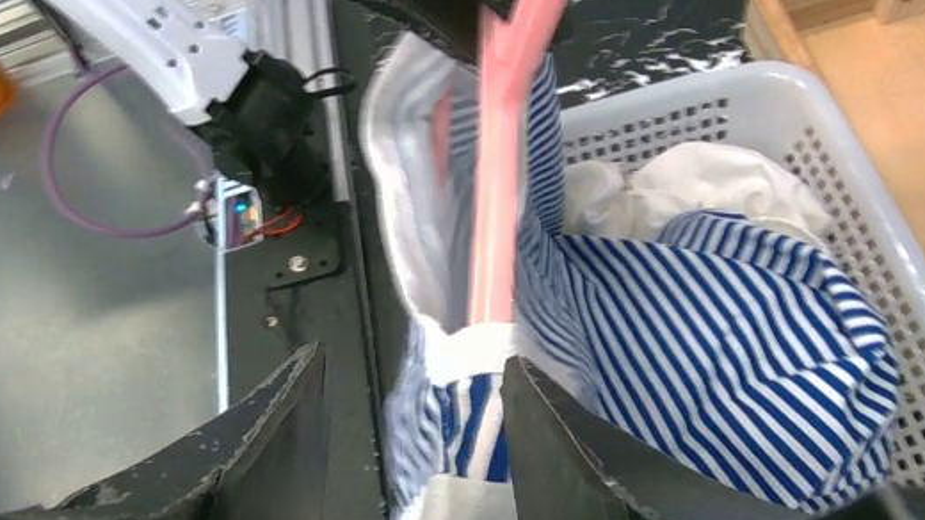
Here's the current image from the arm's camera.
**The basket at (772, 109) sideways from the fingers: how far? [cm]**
right by 23.6 cm

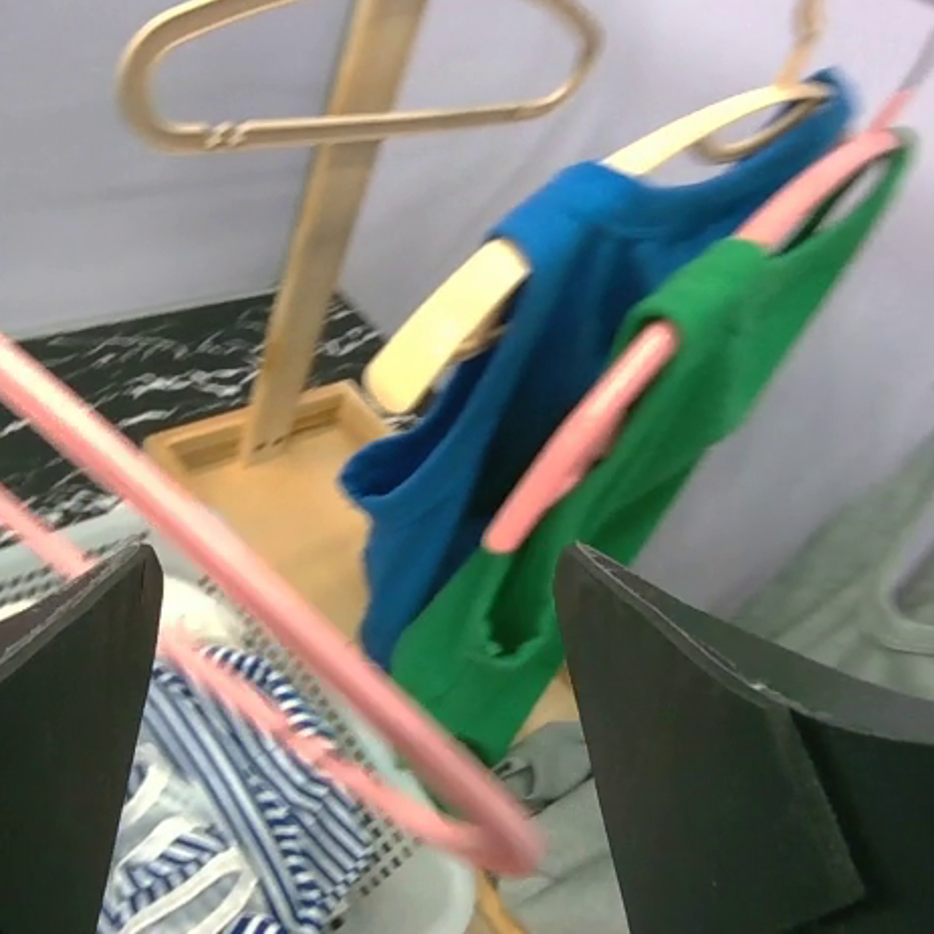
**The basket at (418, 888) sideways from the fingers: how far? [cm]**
right by 3.7 cm

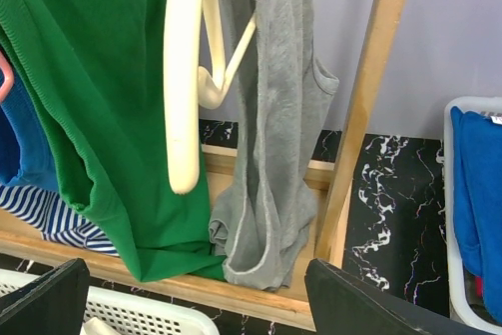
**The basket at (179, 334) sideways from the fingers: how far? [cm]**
left by 1.8 cm

